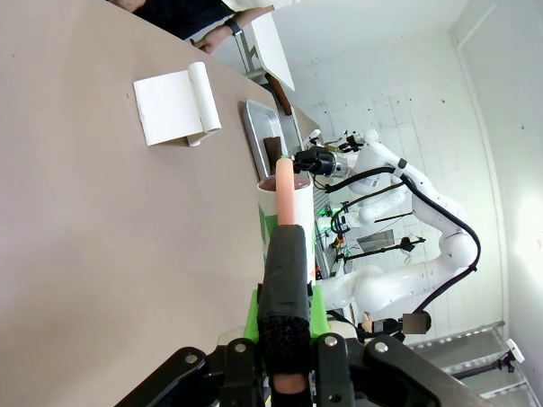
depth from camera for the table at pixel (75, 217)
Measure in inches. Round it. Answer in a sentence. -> The table at pixel (75, 217) lies at roughly 12 inches from the camera.
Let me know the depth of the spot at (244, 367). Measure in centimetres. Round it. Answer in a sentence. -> The range from the camera to the spot at (244, 367) is 9 centimetres.
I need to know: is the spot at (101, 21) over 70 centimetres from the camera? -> No
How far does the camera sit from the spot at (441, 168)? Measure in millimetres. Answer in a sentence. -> The depth of the spot at (441, 168) is 3772 millimetres.
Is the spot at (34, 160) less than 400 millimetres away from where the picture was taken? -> Yes
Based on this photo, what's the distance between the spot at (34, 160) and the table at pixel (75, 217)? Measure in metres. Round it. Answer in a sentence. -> The direct distance between the spot at (34, 160) and the table at pixel (75, 217) works out to 0.08 metres.
